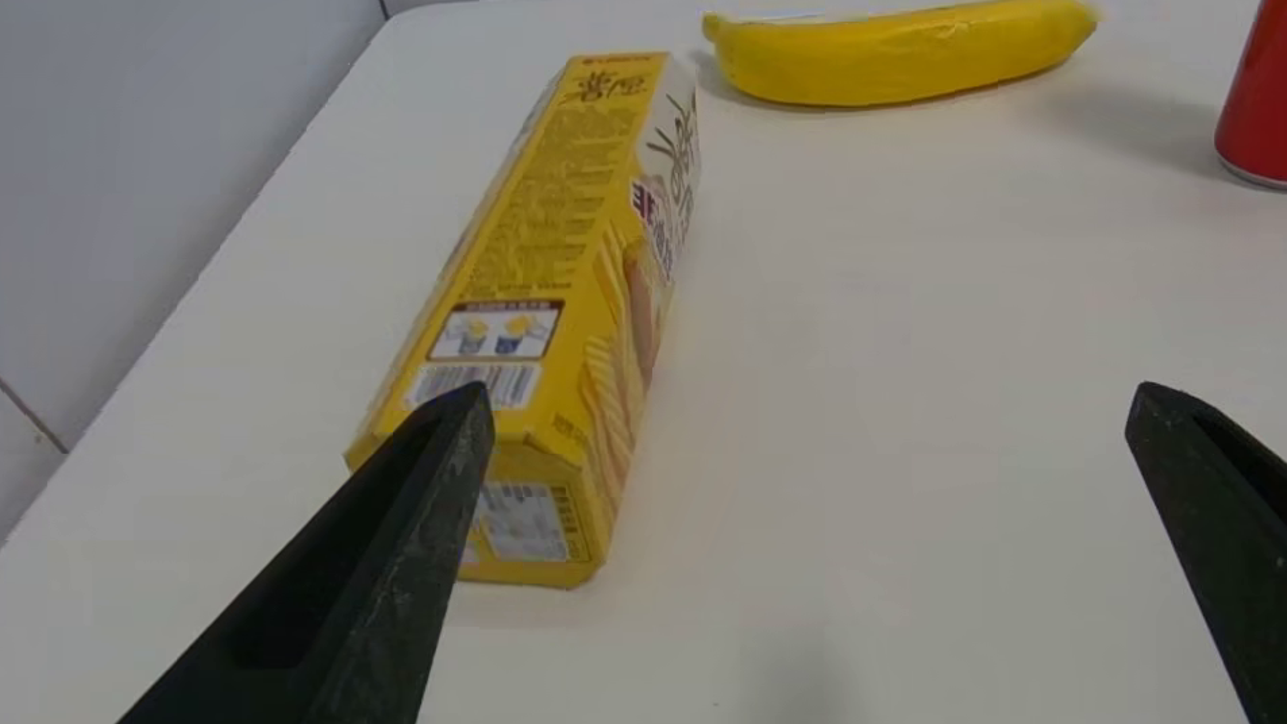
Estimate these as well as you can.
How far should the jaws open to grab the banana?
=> ~42 mm
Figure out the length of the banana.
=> ~181 mm
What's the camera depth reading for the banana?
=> ~404 mm
